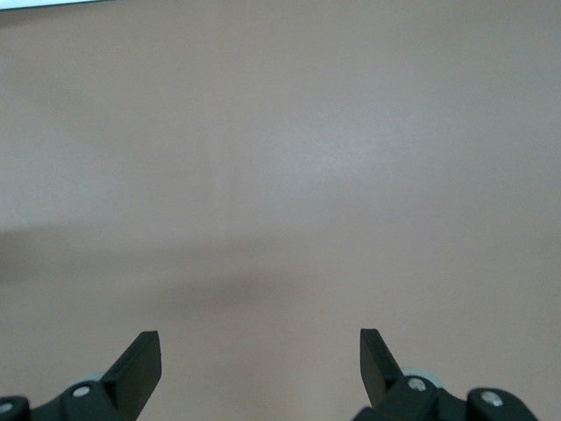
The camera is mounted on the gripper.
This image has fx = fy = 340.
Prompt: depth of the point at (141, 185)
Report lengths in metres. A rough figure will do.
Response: 0.64

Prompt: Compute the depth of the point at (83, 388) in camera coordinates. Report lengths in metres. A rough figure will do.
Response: 0.10

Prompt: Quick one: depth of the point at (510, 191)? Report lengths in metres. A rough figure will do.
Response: 0.62

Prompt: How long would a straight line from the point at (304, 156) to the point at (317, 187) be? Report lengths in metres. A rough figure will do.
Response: 0.06

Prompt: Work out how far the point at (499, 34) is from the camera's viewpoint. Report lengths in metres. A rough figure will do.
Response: 0.60

